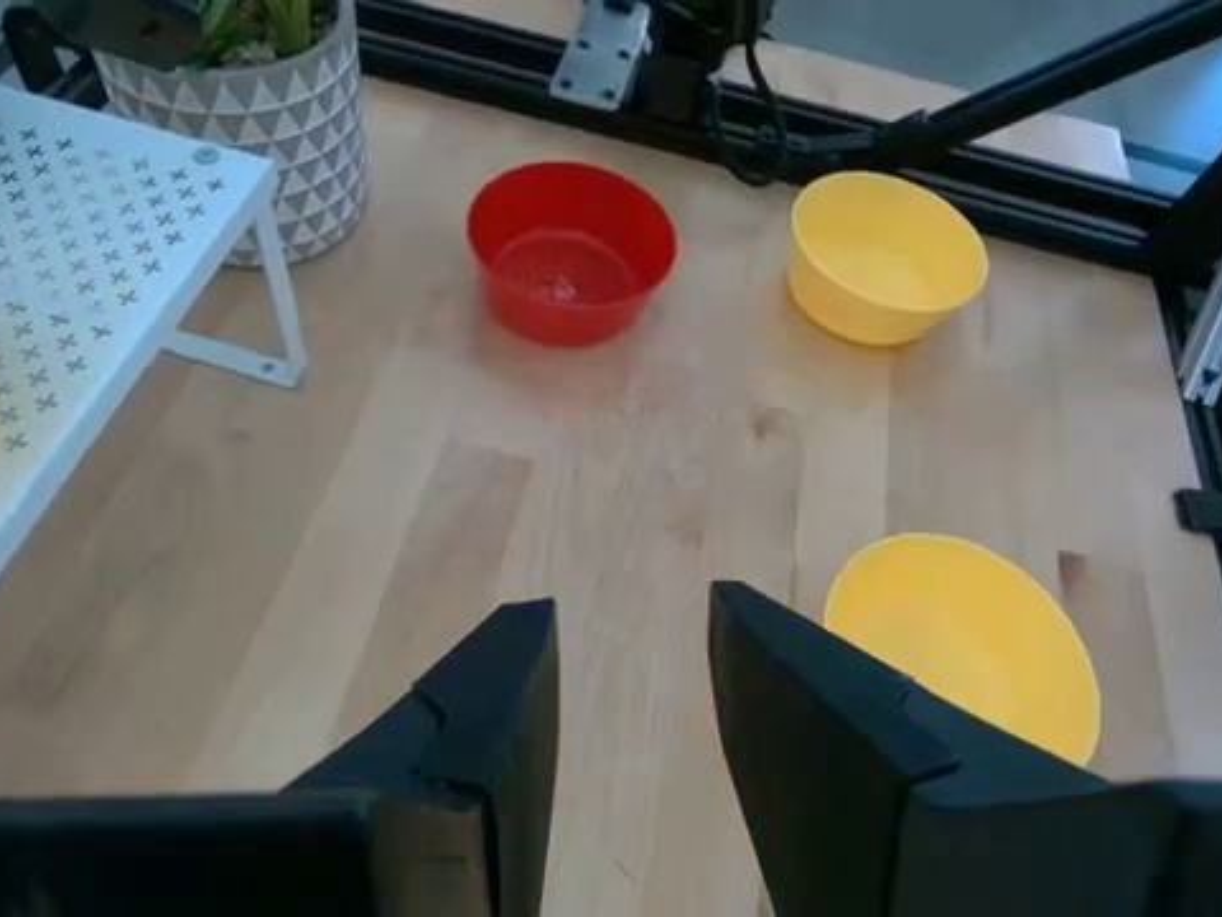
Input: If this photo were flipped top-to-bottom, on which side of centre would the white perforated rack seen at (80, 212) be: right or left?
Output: left
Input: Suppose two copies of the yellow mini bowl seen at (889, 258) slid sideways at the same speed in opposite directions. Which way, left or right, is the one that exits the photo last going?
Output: left
